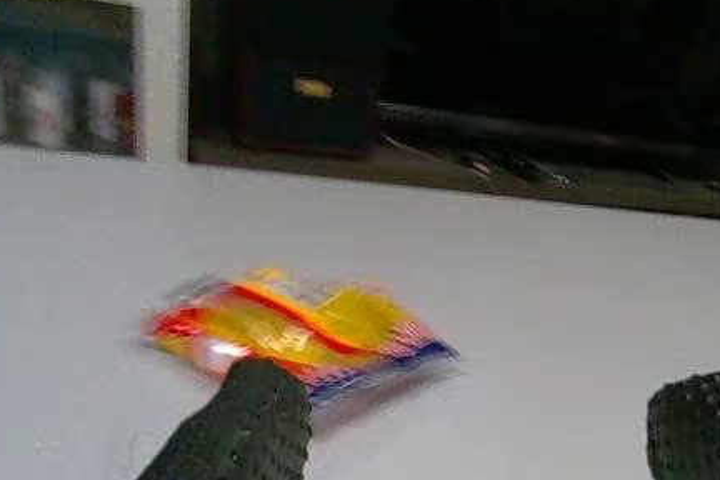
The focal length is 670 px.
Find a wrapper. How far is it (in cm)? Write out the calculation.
Pixel: (302, 329)
Edge pixels: (159, 311), (426, 360)
Apparent size = √((426 − 159)² + (360 − 311)²) = 271 px
True size ≈ 12.9 cm
Depth = focal length × true size / apparent size = 670 × 12.9 / 271 = 31.9 cm
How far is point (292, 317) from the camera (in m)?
0.317
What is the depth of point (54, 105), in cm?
96.4
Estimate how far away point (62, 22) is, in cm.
91.2
